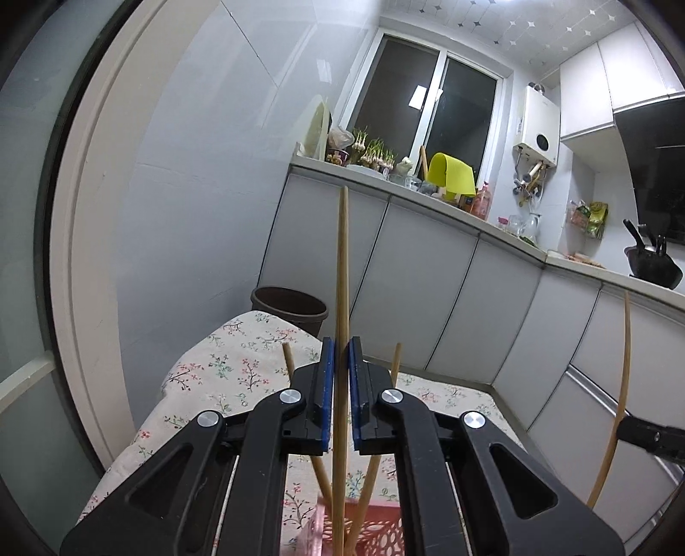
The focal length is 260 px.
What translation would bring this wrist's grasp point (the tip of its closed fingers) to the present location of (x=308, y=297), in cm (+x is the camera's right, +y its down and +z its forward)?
(-12.0, 2.7, 81.2)

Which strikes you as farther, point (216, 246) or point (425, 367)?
point (425, 367)

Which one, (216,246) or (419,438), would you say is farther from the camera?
(216,246)

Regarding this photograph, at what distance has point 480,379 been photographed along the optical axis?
1096 mm

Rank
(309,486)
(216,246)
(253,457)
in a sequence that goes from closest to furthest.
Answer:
(253,457) < (309,486) < (216,246)

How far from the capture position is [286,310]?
935 millimetres

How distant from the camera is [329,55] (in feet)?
2.590

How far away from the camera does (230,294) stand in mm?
783

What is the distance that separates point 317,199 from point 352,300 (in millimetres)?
413

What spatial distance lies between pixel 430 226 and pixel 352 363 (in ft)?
3.130

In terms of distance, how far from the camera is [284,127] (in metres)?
0.730

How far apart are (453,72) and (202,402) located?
7.506 ft

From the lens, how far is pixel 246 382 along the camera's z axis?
0.353m

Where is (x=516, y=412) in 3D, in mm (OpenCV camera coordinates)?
(752, 568, 850)

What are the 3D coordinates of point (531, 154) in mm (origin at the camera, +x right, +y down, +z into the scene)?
(1226, -819, 1241)

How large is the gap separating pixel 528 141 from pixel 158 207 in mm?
1867

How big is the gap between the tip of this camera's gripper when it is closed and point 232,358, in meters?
0.307

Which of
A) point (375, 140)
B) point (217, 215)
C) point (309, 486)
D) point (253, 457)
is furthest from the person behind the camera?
point (375, 140)

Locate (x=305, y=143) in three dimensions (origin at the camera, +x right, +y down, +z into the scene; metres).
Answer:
(-0.153, -0.565, 0.984)

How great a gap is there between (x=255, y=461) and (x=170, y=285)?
0.510 m

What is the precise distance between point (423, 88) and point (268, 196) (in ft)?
4.856

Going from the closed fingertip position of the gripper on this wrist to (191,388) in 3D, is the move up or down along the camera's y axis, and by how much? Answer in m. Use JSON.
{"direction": "down", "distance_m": 0.101}

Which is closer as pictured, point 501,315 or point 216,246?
point 216,246

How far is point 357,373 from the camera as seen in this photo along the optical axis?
0.306 feet

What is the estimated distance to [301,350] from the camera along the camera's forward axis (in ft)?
1.556

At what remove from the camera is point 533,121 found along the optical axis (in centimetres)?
114.9

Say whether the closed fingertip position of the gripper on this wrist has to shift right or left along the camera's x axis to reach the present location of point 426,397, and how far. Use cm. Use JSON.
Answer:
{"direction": "right", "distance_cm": 16.5}
